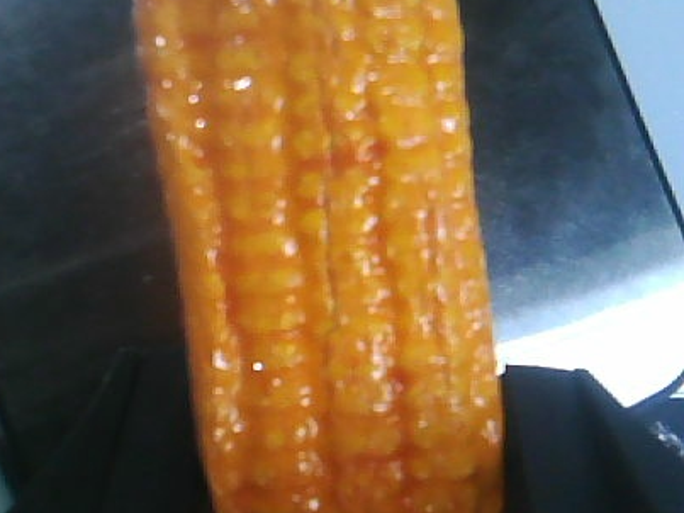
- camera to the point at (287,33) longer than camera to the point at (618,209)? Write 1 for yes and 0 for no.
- 0
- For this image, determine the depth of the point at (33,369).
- Maybe 14.3 cm.
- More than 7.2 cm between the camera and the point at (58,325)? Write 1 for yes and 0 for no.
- 1
